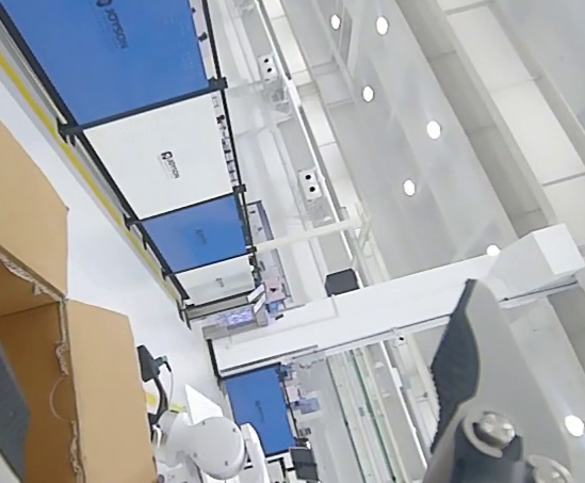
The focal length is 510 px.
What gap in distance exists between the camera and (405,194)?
289.18 inches

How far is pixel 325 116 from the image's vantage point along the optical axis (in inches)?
295.02

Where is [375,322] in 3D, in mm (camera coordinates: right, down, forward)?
(989, 976, 6310)

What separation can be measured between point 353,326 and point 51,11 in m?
4.880

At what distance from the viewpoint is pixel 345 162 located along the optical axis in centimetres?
743.5

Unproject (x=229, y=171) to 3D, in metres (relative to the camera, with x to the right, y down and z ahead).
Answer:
(-0.511, -0.580, 4.195)

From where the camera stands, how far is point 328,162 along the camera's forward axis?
24.500ft

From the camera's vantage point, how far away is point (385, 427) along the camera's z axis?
7094 millimetres

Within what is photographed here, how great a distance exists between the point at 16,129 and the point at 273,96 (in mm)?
4952

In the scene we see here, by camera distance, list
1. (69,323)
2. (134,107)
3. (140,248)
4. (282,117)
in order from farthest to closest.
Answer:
(282,117) → (140,248) → (134,107) → (69,323)

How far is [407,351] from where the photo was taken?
740.1 centimetres

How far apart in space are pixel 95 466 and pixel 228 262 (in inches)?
200.35

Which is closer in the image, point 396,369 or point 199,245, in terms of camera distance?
point 199,245

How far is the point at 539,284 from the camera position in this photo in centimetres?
502.5

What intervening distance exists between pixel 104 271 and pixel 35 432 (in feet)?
10.246

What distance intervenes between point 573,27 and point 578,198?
155.2cm

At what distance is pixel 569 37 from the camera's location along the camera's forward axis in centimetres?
504.5

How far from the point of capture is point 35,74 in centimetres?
274.0

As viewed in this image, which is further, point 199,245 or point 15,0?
point 199,245

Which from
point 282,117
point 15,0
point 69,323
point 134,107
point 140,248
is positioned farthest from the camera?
point 282,117

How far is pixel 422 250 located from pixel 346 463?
3.071 meters

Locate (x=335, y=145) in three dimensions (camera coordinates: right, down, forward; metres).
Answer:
(0.597, -1.366, 7.506)

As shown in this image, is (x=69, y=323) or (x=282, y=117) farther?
(x=282, y=117)
